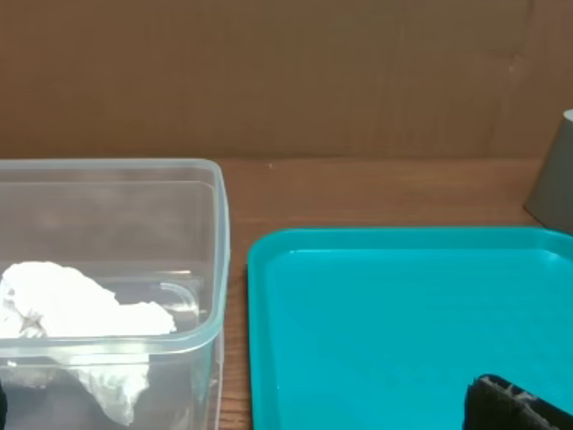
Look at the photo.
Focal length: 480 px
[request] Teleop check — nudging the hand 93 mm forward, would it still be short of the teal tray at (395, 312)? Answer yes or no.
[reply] yes
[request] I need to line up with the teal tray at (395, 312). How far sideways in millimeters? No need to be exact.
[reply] right: 118 mm
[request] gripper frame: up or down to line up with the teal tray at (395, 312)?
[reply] down
